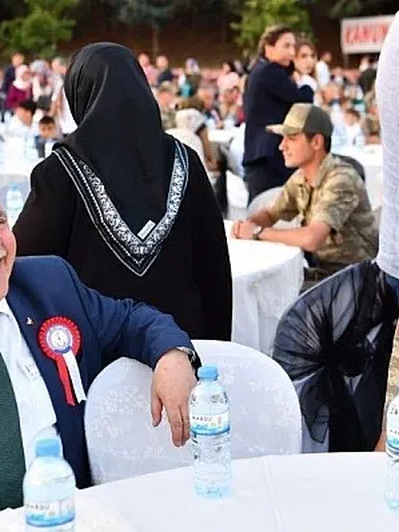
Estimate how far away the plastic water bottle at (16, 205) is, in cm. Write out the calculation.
Edges: (14, 184), (14, 224)
Physical size ≈ 20.0 cm
Apparent size = 224 − 184 = 40 px
Focal length ≈ 930 px
Depth = focal length × physical size / apparent size = 930 × 20.0 / 40 = 465.0 cm
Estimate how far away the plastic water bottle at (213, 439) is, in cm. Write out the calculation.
Edges: (208, 364), (211, 498)
Physical size ≈ 24.7 cm
Apparent size = √((211 − 208)² + (498 − 364)²) = 134 px
Depth = focal length × physical size / apparent size = 930 × 24.7 / 134 = 171.4 cm
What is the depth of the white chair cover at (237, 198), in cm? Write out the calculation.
Edges: (231, 171), (232, 220)
Physical size ≈ 37.2 cm
Apparent size = √((232 − 231)² + (220 − 171)²) = 49 px
Depth = focal length × physical size / apparent size = 930 × 37.2 / 49 = 706.0 cm
